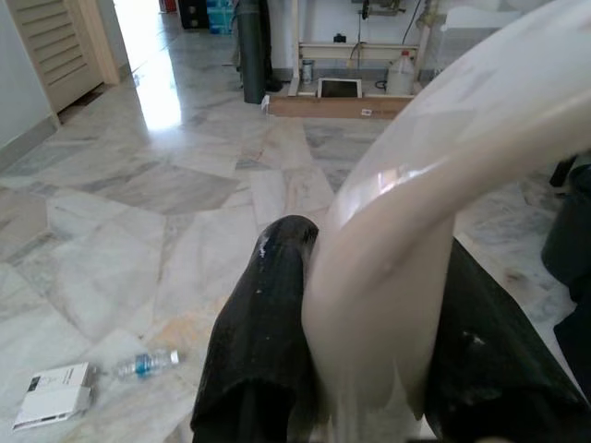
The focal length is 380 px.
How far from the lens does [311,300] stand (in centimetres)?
5.8

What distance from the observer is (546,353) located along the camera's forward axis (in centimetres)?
6.2

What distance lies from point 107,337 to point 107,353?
47 millimetres

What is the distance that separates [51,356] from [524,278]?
3.920ft

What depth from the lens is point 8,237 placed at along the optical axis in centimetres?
115.6

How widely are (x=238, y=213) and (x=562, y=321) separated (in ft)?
3.06

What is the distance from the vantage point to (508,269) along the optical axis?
103.3 centimetres

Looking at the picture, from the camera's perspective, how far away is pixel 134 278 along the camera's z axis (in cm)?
102.6

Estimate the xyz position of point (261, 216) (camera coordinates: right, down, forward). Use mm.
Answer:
(-111, 0, 1237)

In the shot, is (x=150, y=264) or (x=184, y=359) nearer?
(x=184, y=359)

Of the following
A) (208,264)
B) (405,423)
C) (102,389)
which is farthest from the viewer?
(208,264)

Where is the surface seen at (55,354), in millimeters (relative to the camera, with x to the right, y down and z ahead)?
(-545, 315, 848)

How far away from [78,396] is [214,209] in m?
0.67

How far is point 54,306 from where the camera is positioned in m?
0.95

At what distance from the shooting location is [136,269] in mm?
1050

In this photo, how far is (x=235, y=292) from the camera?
69 mm

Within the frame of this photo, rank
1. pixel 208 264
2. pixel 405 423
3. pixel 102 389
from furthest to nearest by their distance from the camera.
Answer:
pixel 208 264 → pixel 102 389 → pixel 405 423

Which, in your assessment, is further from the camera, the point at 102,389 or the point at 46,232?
the point at 46,232

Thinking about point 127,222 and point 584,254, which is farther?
point 127,222

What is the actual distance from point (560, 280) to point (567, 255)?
0.08m

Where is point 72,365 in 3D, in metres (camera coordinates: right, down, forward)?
(-0.474, 0.318, 0.791)

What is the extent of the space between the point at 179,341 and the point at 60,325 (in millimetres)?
306

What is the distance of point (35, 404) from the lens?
0.73 meters
